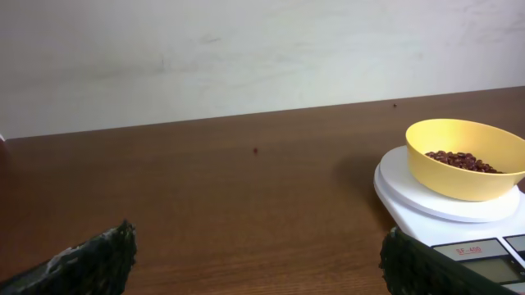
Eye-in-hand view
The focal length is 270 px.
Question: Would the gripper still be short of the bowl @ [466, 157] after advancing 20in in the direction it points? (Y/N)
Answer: N

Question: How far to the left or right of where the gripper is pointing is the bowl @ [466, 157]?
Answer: Should be 9.9in right.

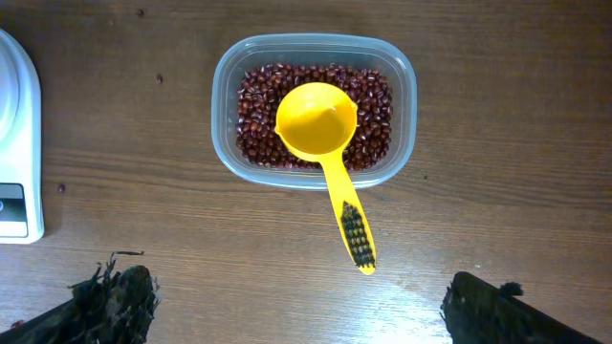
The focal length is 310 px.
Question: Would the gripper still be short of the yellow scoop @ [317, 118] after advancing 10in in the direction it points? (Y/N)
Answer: N

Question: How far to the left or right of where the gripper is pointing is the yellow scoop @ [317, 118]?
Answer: Should be 0.4in right.

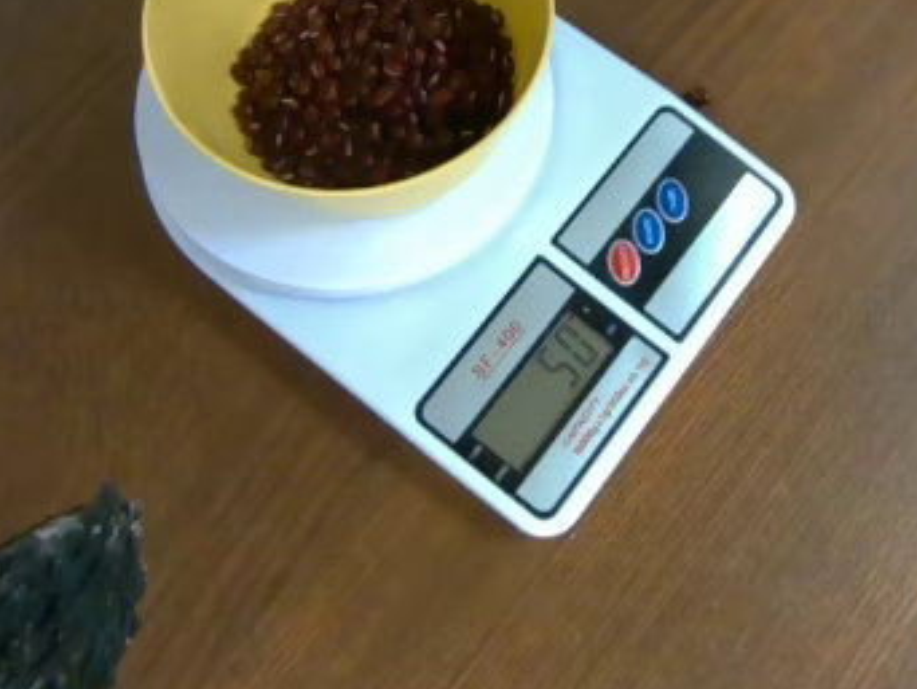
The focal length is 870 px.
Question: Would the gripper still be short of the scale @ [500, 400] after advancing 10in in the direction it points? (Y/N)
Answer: N

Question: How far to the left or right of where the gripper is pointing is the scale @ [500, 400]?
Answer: Should be 0.7in left.

